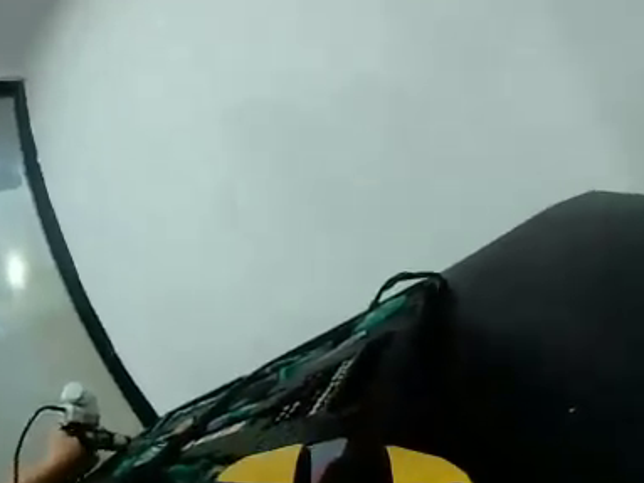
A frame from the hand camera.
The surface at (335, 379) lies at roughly 220 mm from the camera.
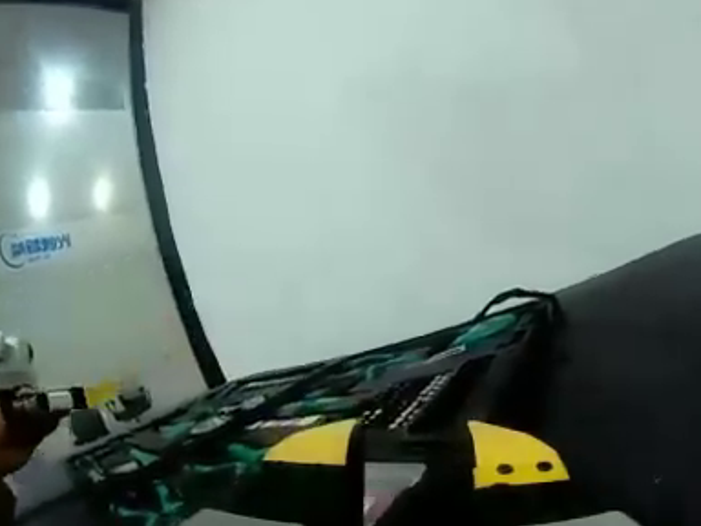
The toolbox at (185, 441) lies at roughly 344 mm from the camera.
